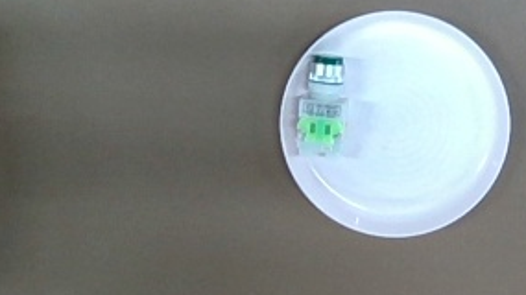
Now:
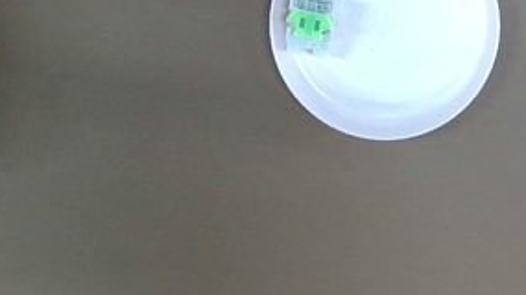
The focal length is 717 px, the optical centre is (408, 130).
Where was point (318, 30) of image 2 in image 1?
[329, 134]
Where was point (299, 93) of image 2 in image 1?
[314, 196]
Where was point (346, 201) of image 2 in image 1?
out of view
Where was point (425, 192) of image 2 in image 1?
[449, 284]
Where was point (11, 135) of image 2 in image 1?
[31, 260]
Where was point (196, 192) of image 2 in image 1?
out of view
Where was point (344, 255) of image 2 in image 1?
out of view
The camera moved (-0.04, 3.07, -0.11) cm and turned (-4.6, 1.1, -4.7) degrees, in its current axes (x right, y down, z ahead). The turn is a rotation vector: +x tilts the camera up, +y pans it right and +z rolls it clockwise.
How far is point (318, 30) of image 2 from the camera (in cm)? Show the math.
In image 1: (329, 134)
Lens distortion: small
Corrected for the turn = (329, 134) rotated by (4.6, -1.1, 4.7) degrees = (317, 69)
Parallax in y = 69 - 30 = 39 px
Pixels from centre = 69 - 130 = -61 px
Depth = (focal length * move down - pixels from centre * move ahead) / parallax = (717 * 3.07 - (-61) * (-0.11)) / 39 = (2201.19 - 6.71) / 39 = 2194.48 / 39 = 56.3 cm
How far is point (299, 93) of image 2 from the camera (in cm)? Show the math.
In image 1: (314, 196)
Lens distortion: small
Corrected for the turn = (314, 196) rotated by (4.6, -1.1, 4.7) degrees = (298, 130)
Parallax in y = 130 - 93 = 37 px
Pixels from centre = 130 - 130 = 0 px
Depth = (focal length * move down - pixels from centre * move ahead) / parallax = (717 * 3.07 - 0 * (-0.11)) / 37 = (2201.19 - 0) / 37 = 2201.19 / 37 = 59.5 cm
